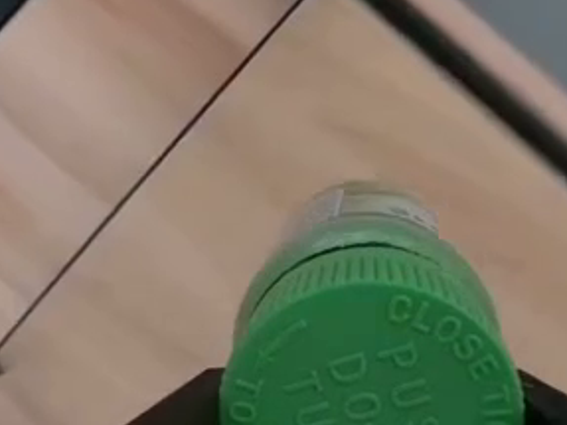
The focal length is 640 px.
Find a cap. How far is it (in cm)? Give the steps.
Pixel: (372, 394)
Edges: (222, 400), (522, 400)
Size in pixels = 522 - 222 = 300 px
Real size ≈ 4.2 cm
Distance from the camera = focal length * real size / size in pixels = 640 * 4.2 / 300 = 9.0 cm
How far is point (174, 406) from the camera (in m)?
0.089
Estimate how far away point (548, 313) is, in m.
0.241
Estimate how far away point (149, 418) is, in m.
0.085
